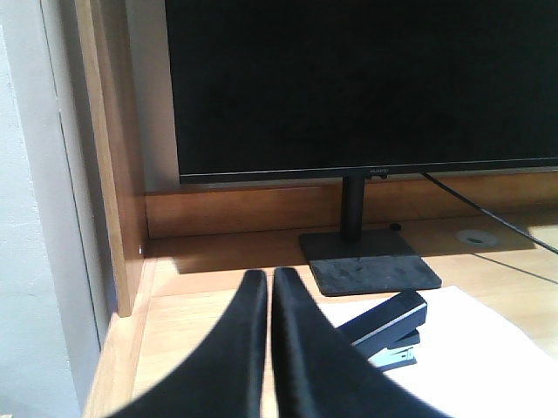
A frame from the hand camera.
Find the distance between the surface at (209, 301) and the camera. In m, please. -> 0.550 m
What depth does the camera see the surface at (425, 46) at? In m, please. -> 0.542 m
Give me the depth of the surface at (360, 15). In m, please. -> 0.520 m
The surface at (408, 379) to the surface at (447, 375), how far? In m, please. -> 0.039 m
